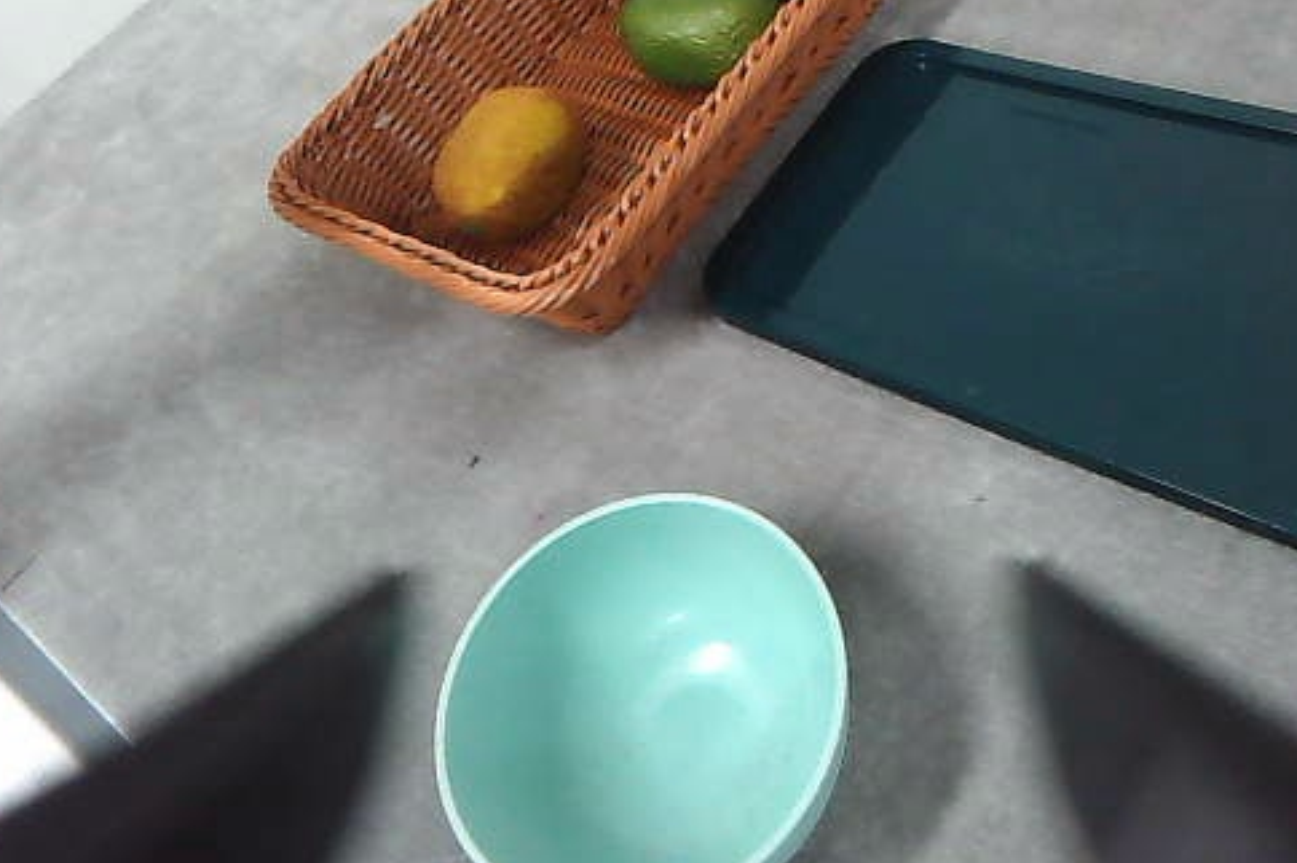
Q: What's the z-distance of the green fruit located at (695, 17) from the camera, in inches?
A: approx. 20.1 inches
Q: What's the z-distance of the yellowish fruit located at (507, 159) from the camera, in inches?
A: approx. 19.5 inches
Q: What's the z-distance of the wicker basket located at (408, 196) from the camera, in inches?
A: approx. 22.4 inches
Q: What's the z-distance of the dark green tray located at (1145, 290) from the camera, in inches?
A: approx. 16.7 inches
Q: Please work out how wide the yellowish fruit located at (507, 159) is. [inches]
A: approx. 2.8 inches
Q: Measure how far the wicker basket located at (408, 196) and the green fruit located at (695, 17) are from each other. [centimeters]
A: approx. 16.3 centimeters
